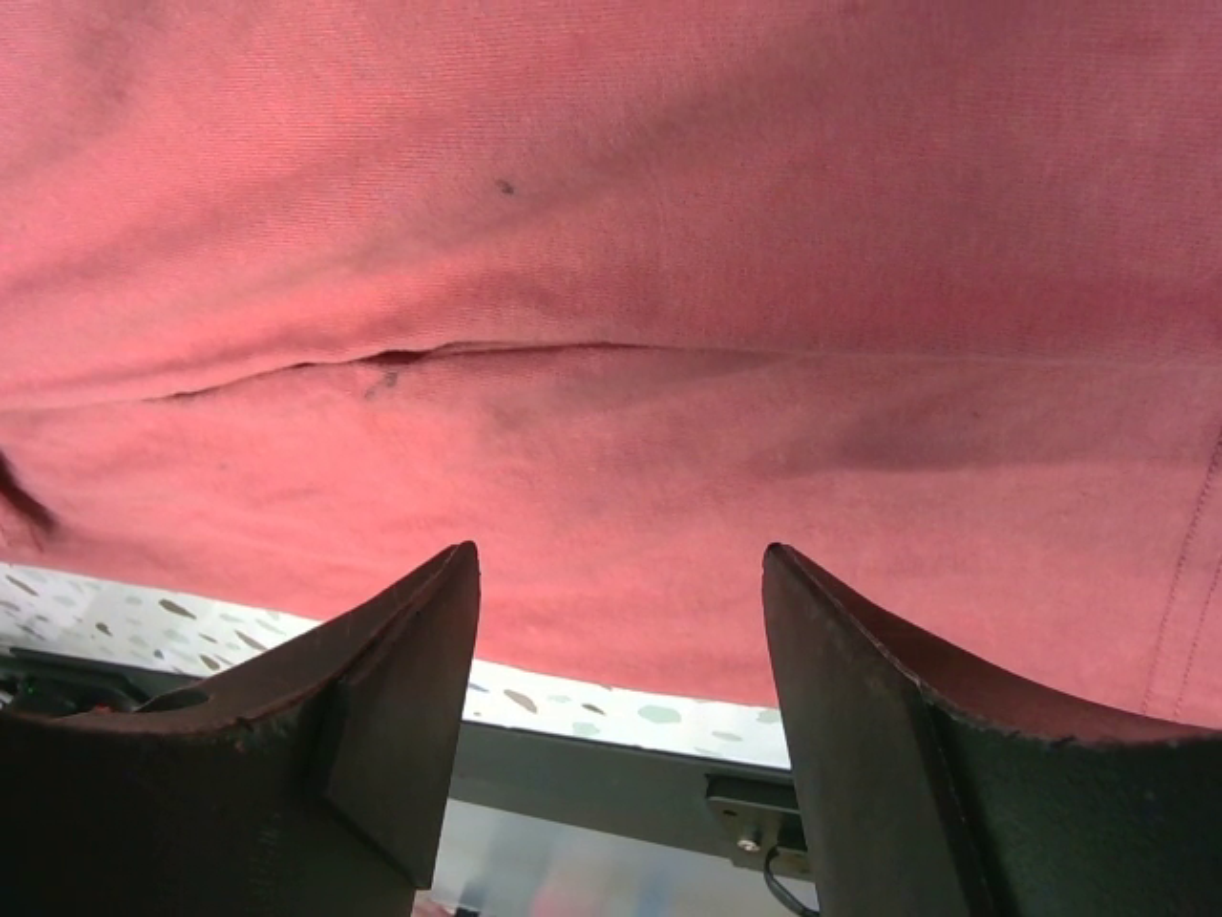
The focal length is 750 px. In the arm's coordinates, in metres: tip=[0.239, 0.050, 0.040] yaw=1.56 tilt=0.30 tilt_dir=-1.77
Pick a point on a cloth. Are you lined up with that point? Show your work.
Cloth: pixel (621, 295)
Where the gripper would land: (663, 444)
Error right in the picture ≈ -0.007 m
Error up in the picture ≈ 0.041 m
Picture right, in the arm's axes = (cos(yaw), sin(yaw)) = (cos(1.56), sin(1.56)) = (0.011, 1.000)
Picture up, in the arm's axes = (-sin(yaw), cos(yaw)) = (-1.000, 0.011)
Move = error right × picture right + error up × picture up = -0.007 × (0.011, 1.000) + 0.041 × (-1.000, 0.011) = (-0.041, -0.007) m
New position = tip + move = (0.239, 0.050) + (-0.041, -0.007) = (0.198, 0.043) m
Length of the move = √((-0.041)² + (-0.007)²) = 0.042 m
Lined up (within 0.02 m)? 0.042 ≥ 0.02, so no
